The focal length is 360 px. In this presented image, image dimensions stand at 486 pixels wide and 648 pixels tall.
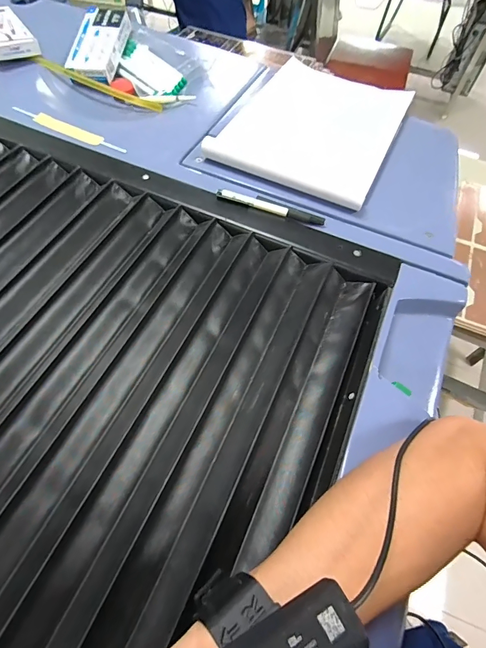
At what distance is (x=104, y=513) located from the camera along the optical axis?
0.275m

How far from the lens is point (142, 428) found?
1.016 ft

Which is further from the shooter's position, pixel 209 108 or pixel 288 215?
pixel 209 108

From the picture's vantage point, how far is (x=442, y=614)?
526 mm

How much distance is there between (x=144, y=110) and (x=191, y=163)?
15.7 cm

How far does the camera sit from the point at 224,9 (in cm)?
129.9

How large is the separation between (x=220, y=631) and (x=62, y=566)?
133 millimetres

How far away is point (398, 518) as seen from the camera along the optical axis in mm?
218

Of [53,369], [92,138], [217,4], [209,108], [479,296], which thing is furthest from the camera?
[217,4]

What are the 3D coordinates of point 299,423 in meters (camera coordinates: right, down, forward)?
(0.052, 0.090, 0.326)

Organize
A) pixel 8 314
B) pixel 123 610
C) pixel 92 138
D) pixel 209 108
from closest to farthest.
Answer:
1. pixel 123 610
2. pixel 8 314
3. pixel 92 138
4. pixel 209 108

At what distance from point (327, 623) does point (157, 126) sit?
0.579 metres

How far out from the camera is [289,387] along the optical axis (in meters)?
0.334

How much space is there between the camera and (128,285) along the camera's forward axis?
0.376 meters

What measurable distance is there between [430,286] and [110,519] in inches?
14.85

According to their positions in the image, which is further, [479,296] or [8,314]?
[479,296]

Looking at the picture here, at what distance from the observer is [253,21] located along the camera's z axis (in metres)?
2.038

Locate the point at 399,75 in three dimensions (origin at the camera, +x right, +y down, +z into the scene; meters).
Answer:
(0.820, -1.303, 1.886)

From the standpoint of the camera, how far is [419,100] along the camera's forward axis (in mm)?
2221

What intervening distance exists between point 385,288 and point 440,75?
236.5cm

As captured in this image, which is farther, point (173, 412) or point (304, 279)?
point (304, 279)

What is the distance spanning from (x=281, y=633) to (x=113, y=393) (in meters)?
0.232

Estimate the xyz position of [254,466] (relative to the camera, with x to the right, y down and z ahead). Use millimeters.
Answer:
(9, 118, 298)
